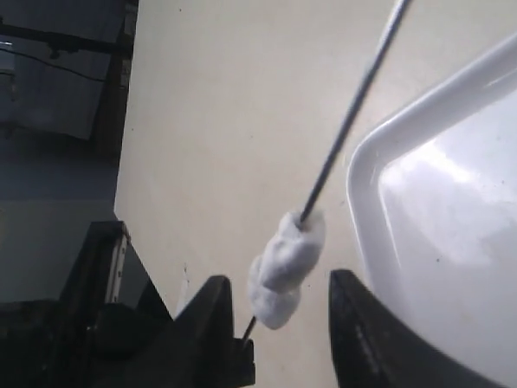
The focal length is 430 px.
> After turning this image 90 degrees to the left, is the white tray located at <451, 179> in the top or bottom half?
top
> If the white tray located at <451, 179> were dragged vertically to the bottom of the photo, would the bottom-left quarter contain it?
no
